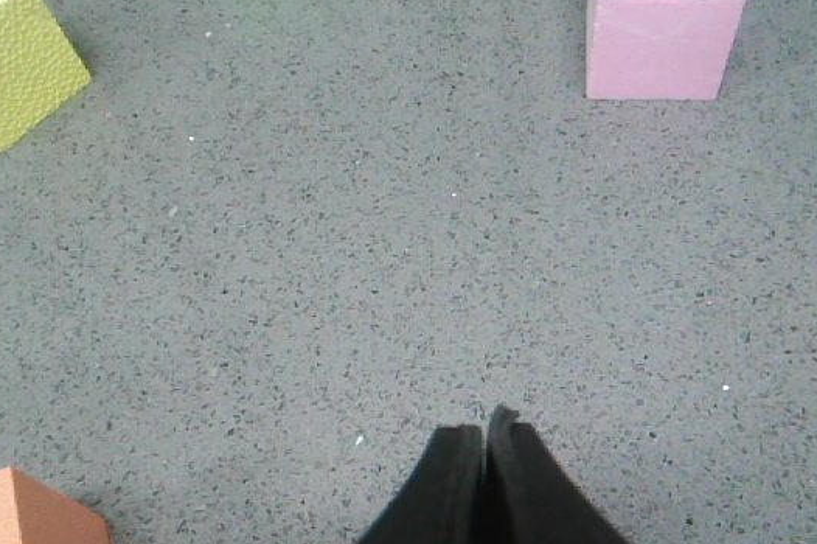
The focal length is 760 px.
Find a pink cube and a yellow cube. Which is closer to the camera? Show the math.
Pink cube: at (662, 14), depth ≈ 33.1 cm
Yellow cube: at (34, 69), depth ≈ 37.1 cm
Compare the depths: 33.1 < 37.1
Closer to the camera: pink cube
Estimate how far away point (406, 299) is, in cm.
32.3
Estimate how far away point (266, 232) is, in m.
0.345
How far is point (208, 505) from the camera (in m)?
0.282
